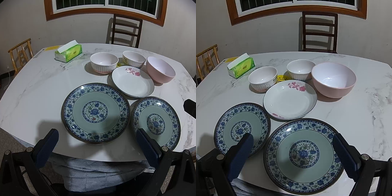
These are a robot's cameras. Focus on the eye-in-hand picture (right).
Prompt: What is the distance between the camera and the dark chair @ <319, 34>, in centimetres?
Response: About 94.4 centimeters.

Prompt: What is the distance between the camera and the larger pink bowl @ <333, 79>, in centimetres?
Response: About 41.1 centimeters.

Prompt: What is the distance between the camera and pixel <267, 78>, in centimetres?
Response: About 45.7 centimeters.

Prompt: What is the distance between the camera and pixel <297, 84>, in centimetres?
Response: About 40.7 centimeters.

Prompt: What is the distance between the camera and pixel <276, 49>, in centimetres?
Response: About 122.4 centimeters.

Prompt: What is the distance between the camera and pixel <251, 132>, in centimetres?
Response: About 29.7 centimeters.

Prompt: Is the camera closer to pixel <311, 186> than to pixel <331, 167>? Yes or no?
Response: Yes.

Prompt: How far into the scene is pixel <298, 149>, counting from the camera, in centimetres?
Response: About 25.4 centimeters.

